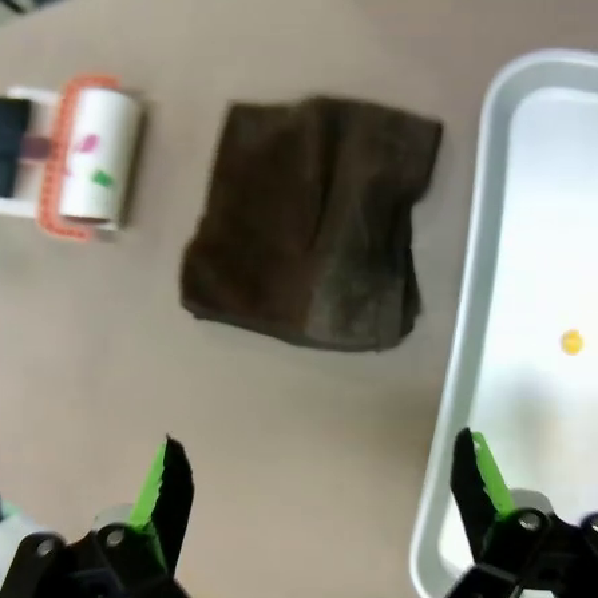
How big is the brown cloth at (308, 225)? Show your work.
Actual span ≈ 16.5 cm
Edges: (293, 344), (325, 97)
Span in the image = √((325 − 293)² + (344 − 97)²) = 249 px
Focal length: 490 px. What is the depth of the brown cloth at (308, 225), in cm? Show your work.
Distance from the camera = focal length × actual span / span in the image = 490 × 16.5 / 249 = 32.5 cm
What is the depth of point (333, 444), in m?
0.32
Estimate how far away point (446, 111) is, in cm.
29.2
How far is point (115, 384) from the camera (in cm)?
39.6
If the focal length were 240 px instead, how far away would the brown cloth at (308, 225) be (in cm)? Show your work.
Distance from the camera = focal length × actual span / span in the image = 240 × 16.5 / 249 = 15.9 cm
